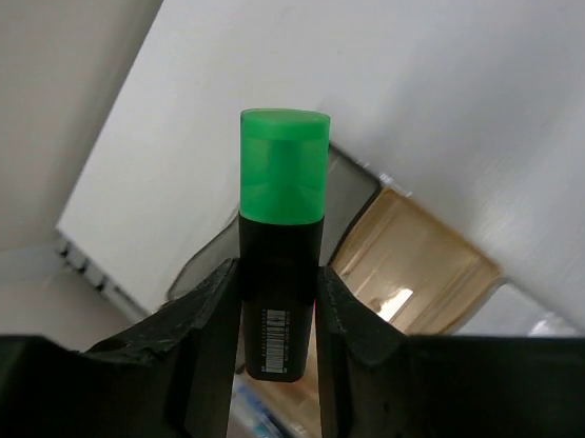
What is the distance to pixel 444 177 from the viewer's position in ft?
0.943

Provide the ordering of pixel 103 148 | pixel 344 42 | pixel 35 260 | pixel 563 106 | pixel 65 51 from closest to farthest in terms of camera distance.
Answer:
pixel 563 106, pixel 344 42, pixel 65 51, pixel 103 148, pixel 35 260

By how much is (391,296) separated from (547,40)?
0.197m

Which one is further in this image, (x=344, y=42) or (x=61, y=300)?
(x=61, y=300)

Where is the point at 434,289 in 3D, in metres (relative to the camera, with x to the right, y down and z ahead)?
(0.101, 0.050, 0.291)

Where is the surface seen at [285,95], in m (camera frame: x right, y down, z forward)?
(-0.006, -0.097, 0.327)

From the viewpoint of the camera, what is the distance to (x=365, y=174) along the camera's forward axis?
0.303m

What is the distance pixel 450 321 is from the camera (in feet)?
0.944

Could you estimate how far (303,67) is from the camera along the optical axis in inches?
12.64

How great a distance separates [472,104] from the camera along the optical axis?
0.279 meters

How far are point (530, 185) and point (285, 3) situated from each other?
225mm

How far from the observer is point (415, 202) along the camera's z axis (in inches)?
11.59

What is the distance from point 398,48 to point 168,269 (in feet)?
0.862

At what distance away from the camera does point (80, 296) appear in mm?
420

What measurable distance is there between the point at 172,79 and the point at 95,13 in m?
0.077

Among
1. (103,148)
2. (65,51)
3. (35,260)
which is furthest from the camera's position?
(35,260)

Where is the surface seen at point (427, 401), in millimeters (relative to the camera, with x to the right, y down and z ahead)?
(10, 14, 31)

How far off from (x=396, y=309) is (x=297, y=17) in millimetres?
234

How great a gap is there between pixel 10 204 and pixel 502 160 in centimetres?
41.7

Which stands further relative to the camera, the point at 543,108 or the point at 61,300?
the point at 61,300

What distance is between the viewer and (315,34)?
0.317 meters

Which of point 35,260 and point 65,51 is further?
point 35,260

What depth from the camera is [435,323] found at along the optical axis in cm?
29.1
